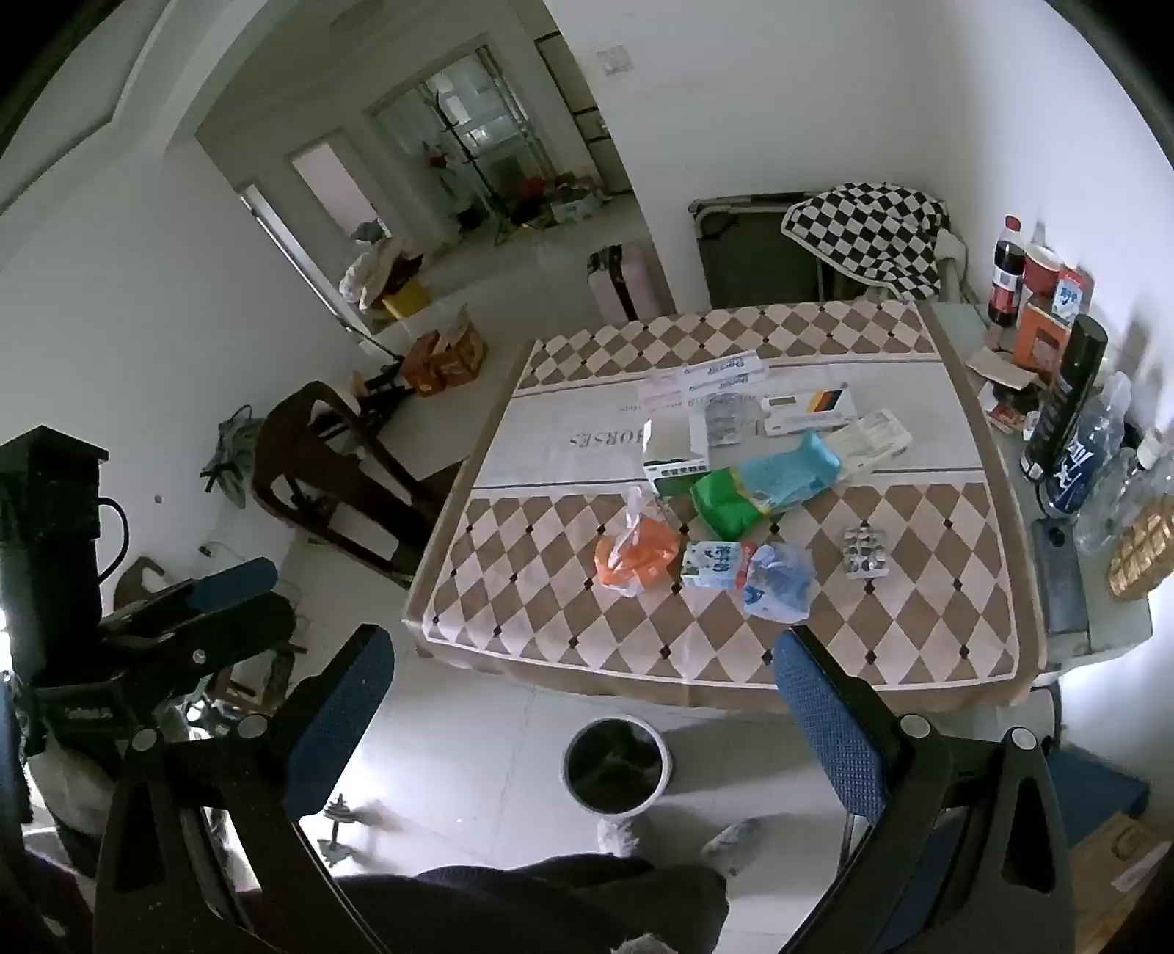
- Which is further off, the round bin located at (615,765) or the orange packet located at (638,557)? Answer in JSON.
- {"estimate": "round bin"}
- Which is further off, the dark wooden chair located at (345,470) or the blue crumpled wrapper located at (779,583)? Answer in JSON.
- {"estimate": "dark wooden chair"}
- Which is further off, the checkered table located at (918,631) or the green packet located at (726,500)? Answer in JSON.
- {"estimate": "green packet"}
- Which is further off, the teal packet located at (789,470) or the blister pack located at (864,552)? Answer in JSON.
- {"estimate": "teal packet"}
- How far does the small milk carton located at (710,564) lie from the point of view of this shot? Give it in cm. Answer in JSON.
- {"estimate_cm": 50.1}
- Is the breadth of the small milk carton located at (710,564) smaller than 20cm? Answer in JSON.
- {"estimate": true}
